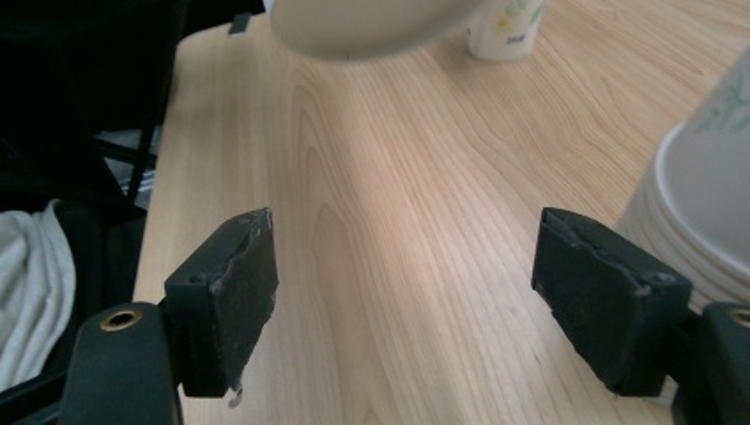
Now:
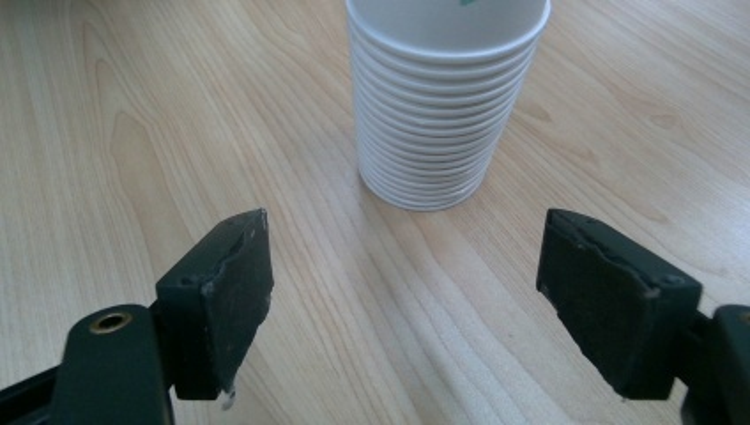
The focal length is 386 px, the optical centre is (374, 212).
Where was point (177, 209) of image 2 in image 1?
[370, 329]
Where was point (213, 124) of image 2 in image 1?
[411, 235]
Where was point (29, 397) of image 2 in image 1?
on the gripper
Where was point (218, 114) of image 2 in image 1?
[417, 224]
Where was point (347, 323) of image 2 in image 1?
out of view
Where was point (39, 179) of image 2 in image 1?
hidden
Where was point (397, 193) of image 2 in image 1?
hidden
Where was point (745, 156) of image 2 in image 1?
out of view
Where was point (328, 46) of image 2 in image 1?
[538, 160]
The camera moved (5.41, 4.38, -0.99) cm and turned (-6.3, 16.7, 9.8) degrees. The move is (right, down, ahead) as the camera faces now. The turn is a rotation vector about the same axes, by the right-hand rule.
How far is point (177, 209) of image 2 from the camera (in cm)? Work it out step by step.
Same point in image 1: (370, 329)
Lens distortion: small
With the camera's turn undone = (370, 329) rotated by (6.3, -16.7, -9.8) degrees = (273, 296)
Parallax in x = 273 − 177 = 96 px
Pixels from centre = 273 − 374 = -101 px
Depth = (focal length × move right − pixels from centre × move ahead) / parallax = (386 × 5.41 − (-101) × (-0.99)) / 96 = (2088.26 − 99.99) / 96 = 1988.27 / 96 = 20.7 cm
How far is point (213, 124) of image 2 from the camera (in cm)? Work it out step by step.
Same point in image 1: (411, 235)
Lens distortion: small
With the camera's turn undone = (411, 235) rotated by (6.3, -16.7, -9.8) degrees = (298, 195)
Parallax in x = 298 − 213 = 85 px
Pixels from centre = 298 − 374 = -76 px
Depth = (focal length × move right − pixels from centre × move ahead) / parallax = (386 × 5.41 − (-76) × (-0.99)) / 85 = (2088.26 − 75.24) / 85 = 2013.02 / 85 = 23.7 cm
